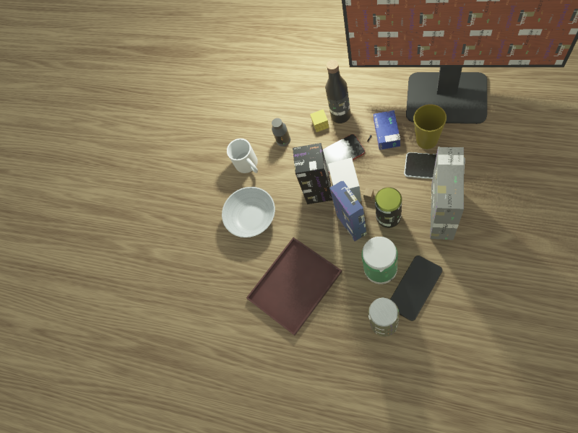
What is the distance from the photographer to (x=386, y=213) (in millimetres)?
1231

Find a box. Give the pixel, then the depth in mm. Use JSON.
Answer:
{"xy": [345, 174], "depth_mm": 1296}

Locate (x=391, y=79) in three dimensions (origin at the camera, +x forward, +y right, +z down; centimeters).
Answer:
(149.6, 30.7, -41.3)

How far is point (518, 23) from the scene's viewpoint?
1.133 meters

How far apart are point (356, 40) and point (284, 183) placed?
1.416 ft

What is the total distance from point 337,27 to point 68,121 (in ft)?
3.090

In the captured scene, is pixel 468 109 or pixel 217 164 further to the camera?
pixel 217 164

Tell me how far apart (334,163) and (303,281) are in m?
0.321

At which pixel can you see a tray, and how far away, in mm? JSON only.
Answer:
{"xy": [294, 285], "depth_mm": 1310}

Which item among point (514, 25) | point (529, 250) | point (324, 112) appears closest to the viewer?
point (514, 25)

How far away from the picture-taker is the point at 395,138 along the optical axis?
137.6 centimetres

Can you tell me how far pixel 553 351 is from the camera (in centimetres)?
114.0

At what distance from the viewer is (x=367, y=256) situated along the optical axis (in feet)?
3.806

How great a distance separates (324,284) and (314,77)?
66.2 cm

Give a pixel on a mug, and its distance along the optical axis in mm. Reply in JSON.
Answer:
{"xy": [239, 152], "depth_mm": 1481}

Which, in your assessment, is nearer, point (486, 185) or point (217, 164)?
point (486, 185)

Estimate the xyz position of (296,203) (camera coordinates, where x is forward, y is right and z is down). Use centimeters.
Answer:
(140.1, 2.1, -3.8)

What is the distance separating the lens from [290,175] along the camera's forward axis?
4.718 ft

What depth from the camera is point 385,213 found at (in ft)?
4.044

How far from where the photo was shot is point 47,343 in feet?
4.539
